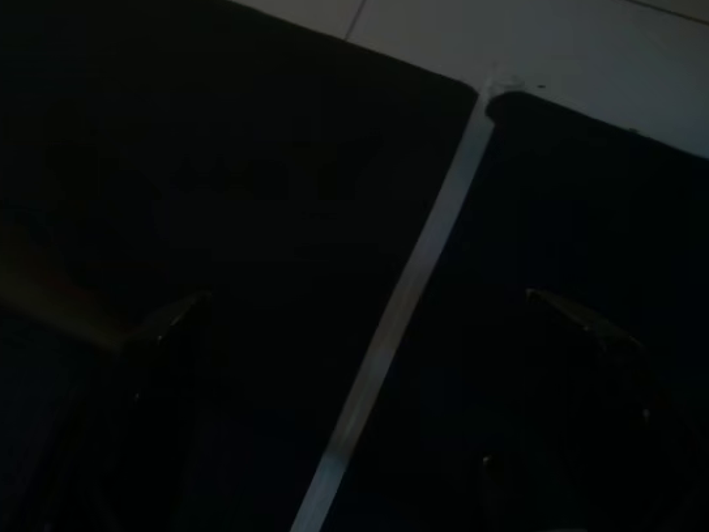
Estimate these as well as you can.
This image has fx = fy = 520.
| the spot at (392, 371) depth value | 24.8 in. |
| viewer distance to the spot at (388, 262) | 25.7 in. |
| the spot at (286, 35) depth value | 28.3 in. |
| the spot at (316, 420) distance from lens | 24.6 in. |
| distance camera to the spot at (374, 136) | 26.9 in. |
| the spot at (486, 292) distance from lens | 25.1 in. |
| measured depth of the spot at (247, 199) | 26.8 in. |
